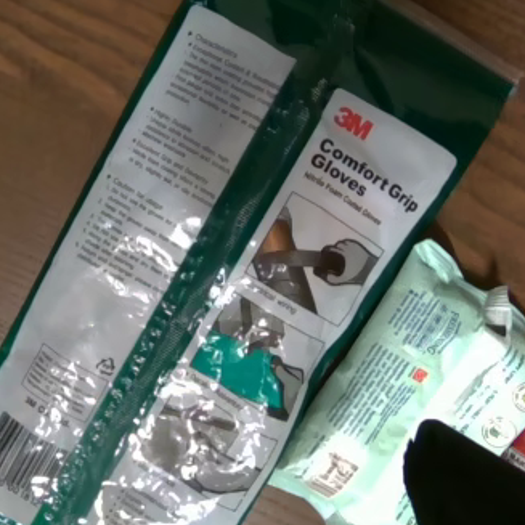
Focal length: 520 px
Q: How much reach is still needed along the approach axis to get level with the green glove package at (309, 118)? Report lengths in inches. Round it.
A: 6 inches
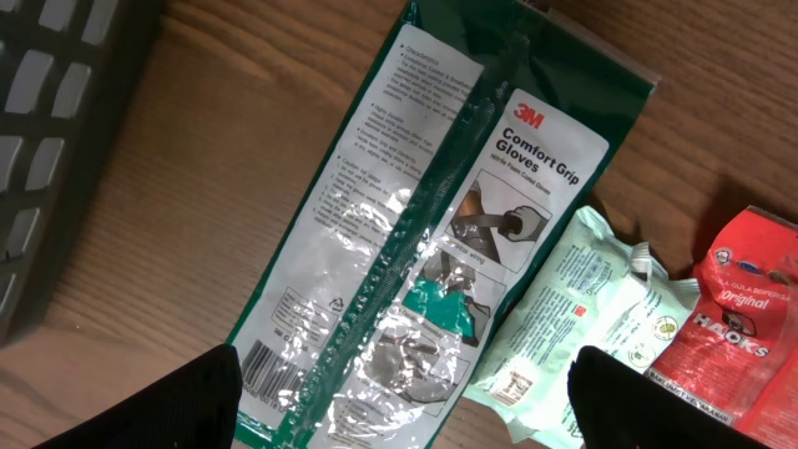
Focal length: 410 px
Q: How much reach is still needed along the approach axis to get level with the pack at (602, 301)? Report lengths in inches. Round it.
A: 4 inches
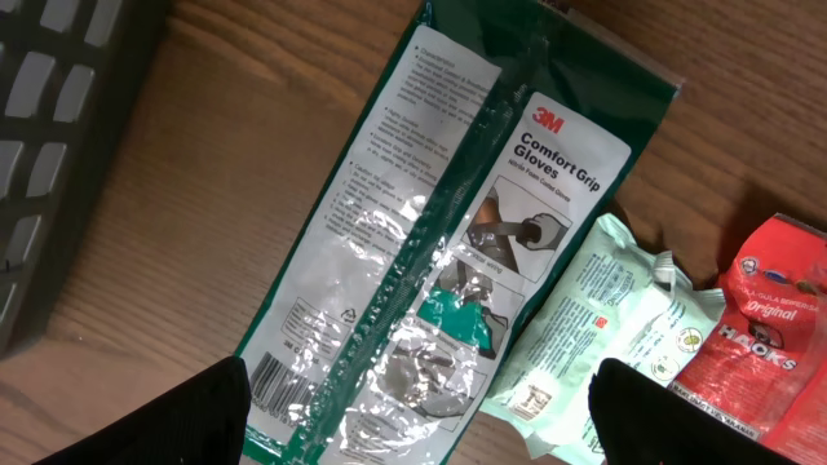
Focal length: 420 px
Q: How much reach is still needed along the approach axis to get level with the green glove package at (512, 115)? Report lengths in inches. Round it.
A: 6 inches
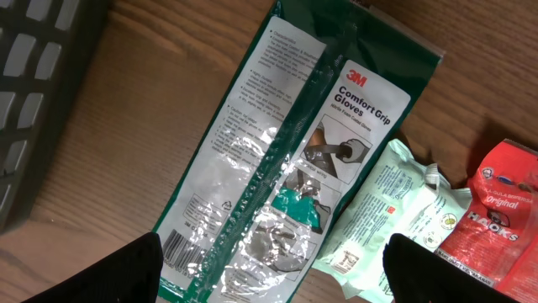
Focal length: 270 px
Q: How much reach is still needed along the approach axis to get level with the green glove package at (331, 78)? Report lengths in inches. Round it.
A: 6 inches
